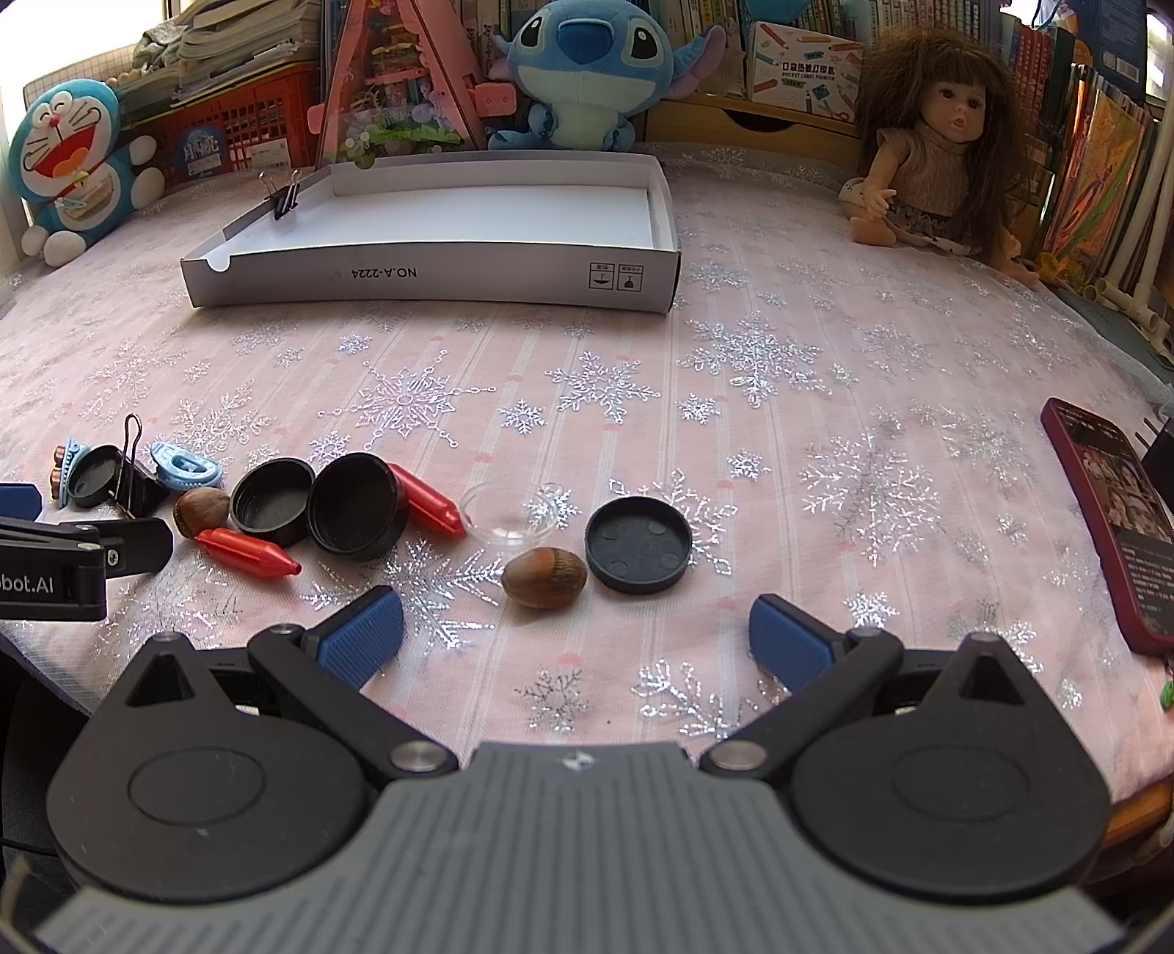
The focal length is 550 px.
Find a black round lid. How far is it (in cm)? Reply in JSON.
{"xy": [637, 538], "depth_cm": 17.0}
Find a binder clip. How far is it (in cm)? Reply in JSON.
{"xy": [283, 197], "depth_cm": 35.0}
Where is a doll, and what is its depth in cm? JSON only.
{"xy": [935, 111], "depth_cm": 32.9}
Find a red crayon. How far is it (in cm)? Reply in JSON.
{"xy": [250, 555], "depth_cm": 14.6}
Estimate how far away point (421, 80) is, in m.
0.399
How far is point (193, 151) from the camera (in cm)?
49.8
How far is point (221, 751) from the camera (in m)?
0.049
